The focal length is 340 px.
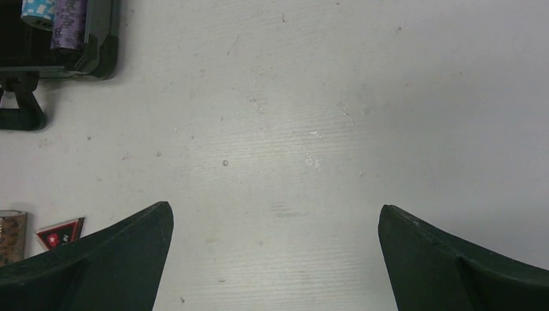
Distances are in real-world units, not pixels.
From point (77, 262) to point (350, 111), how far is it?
0.897 feet

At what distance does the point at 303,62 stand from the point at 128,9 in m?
0.215

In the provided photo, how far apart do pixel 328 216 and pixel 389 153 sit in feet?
0.264

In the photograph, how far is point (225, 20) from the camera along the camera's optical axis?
1.182 ft

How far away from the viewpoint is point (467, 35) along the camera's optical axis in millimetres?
297

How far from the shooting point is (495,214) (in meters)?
0.278

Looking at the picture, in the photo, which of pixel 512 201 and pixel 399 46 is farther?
pixel 399 46

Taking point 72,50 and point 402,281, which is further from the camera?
point 72,50

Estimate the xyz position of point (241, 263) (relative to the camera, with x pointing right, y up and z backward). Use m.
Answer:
(-0.032, -0.107, -0.334)

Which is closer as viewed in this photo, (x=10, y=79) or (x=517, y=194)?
(x=517, y=194)

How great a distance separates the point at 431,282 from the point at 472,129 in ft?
0.780

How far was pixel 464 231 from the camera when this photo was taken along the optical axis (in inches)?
11.18

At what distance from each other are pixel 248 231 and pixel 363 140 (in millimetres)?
141

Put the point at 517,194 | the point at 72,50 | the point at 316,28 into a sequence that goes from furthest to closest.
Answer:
the point at 72,50 > the point at 316,28 > the point at 517,194

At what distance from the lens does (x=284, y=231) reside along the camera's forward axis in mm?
325

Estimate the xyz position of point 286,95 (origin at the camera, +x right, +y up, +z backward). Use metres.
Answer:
(0.012, 0.058, -0.336)

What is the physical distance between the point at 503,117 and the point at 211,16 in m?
0.295

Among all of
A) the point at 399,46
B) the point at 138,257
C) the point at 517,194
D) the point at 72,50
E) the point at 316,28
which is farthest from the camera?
the point at 72,50

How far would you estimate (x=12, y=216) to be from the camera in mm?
387

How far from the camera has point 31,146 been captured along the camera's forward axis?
0.416m

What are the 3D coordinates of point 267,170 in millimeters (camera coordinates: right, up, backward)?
(-6, -15, -335)

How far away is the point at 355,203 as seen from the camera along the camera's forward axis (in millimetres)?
310

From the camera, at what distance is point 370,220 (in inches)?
12.03
